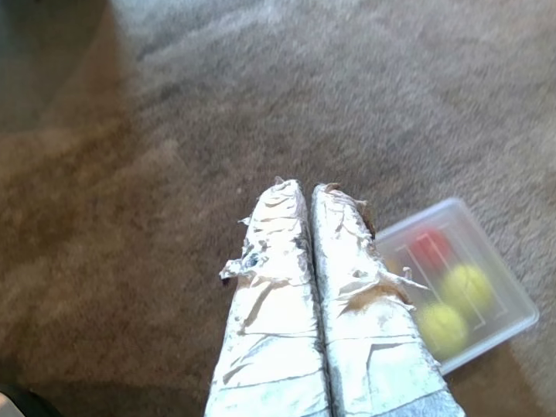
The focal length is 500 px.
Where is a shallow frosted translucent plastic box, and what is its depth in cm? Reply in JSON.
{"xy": [476, 309], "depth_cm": 61.8}
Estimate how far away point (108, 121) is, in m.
0.773
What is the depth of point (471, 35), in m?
0.840
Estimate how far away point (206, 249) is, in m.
0.701
